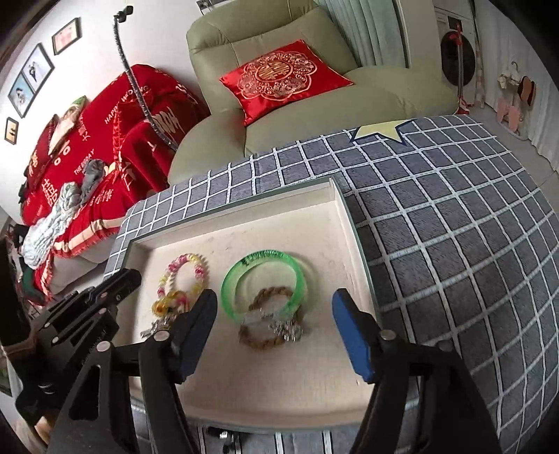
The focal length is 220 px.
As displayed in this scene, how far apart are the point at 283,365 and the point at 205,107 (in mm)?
1554

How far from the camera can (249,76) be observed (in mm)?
656

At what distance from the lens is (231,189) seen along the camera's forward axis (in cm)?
30.6

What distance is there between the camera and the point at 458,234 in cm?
15.5

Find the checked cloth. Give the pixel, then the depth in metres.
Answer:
[454,244], 0.153 metres

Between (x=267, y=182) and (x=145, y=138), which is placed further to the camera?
(x=145, y=138)

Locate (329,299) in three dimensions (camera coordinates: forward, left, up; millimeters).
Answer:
(172, -47, -52)

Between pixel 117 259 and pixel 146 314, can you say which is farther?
pixel 117 259

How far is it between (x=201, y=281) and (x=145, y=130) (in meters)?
0.748

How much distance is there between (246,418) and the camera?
12.8cm

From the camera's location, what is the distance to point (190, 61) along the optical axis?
995 mm

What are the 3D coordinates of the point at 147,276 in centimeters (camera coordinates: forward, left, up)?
(26.1, 17.7, -5.4)

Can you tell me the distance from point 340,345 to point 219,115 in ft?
2.807

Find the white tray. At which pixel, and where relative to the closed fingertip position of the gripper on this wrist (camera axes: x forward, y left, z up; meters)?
(344,210), offset (0.055, -0.062, 0.062)

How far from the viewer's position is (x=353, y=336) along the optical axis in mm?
81

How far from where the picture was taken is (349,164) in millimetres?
253

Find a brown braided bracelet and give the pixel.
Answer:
(269, 328)

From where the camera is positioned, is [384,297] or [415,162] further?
[415,162]

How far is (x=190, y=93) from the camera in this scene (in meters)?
1.112

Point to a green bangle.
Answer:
(264,283)

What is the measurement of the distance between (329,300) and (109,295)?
7.38 inches
